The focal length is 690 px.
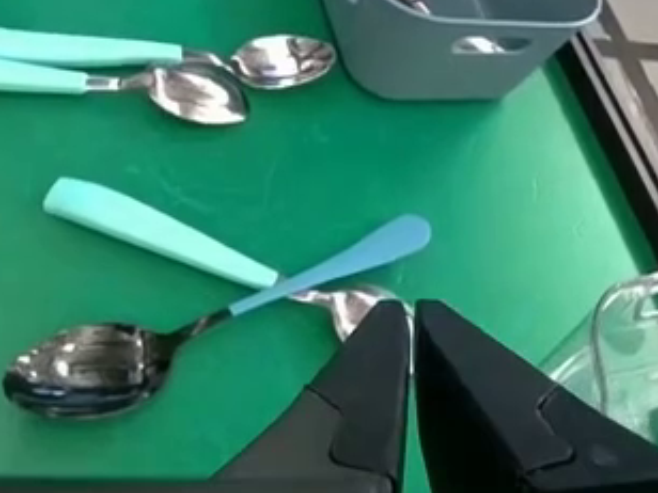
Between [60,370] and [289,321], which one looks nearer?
[60,370]

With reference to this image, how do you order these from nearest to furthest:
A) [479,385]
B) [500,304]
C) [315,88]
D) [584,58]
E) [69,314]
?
[479,385]
[69,314]
[500,304]
[315,88]
[584,58]

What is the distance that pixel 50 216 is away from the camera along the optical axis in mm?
317

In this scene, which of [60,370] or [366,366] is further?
[60,370]

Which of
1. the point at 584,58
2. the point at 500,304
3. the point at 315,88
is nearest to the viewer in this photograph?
the point at 500,304

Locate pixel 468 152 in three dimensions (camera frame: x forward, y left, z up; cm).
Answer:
(40.4, -8.2, 5.5)

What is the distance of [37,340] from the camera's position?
0.948 feet

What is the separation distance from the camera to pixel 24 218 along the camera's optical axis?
1.027 feet

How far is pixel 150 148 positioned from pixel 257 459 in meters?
0.306

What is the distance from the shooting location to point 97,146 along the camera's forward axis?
0.341 metres

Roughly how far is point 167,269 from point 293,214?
6.9 cm

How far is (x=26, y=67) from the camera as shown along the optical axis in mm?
339

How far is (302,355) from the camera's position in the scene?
31.6 centimetres

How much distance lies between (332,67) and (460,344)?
0.343m

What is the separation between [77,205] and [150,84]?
0.271ft

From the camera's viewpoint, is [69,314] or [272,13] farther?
[272,13]

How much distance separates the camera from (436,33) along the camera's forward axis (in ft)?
1.130

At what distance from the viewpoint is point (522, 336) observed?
1.154 feet

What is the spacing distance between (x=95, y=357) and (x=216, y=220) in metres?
0.093

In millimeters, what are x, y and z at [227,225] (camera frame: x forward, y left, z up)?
(339, 49, 11)

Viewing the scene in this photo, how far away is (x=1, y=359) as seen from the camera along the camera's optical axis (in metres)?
0.282

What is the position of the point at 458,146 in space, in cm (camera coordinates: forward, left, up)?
(40.4, -7.6, 5.9)

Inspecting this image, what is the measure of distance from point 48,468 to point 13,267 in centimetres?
8.7
